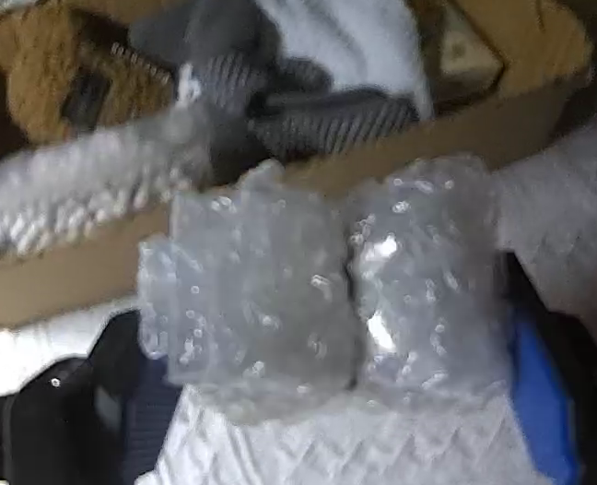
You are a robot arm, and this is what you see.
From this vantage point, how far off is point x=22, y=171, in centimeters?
I'd estimate 15 cm.
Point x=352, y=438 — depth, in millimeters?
The depth is 194 mm.
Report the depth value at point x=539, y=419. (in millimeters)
The depth is 84 mm.
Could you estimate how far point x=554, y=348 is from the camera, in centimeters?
Around 9 cm.
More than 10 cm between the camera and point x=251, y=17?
Yep
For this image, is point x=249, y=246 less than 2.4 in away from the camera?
Nope
